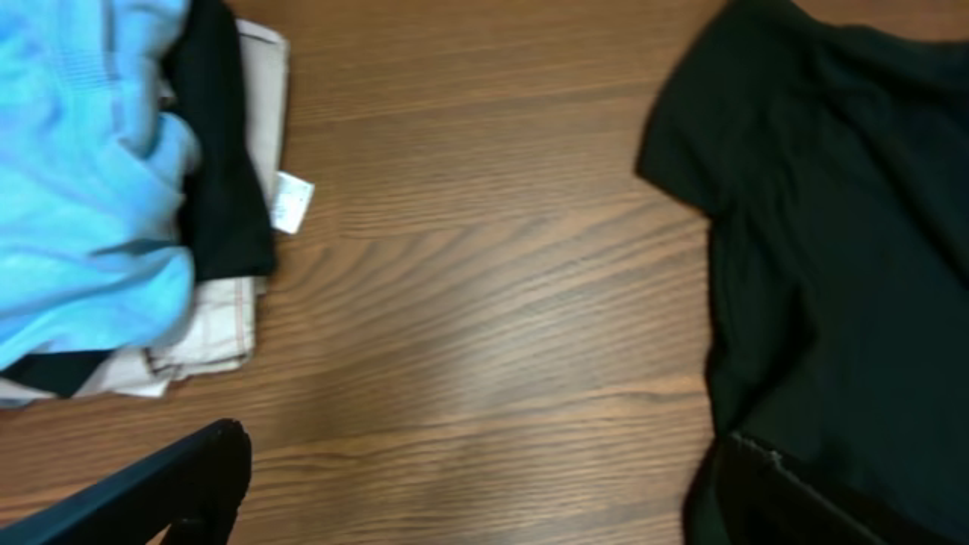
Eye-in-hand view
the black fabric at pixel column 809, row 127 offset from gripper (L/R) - right: 23.4 centimeters
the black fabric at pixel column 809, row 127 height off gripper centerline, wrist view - up: 1.2 centimeters
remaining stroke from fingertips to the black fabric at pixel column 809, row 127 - 29.3 centimeters
